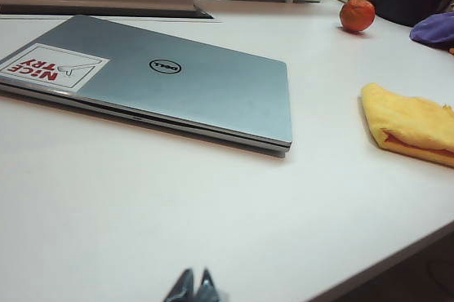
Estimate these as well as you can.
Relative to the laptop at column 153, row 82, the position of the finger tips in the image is lower.
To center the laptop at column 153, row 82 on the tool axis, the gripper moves 3.4 inches to the left and 2.9 inches down.
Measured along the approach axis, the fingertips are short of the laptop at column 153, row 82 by 13.3 inches.
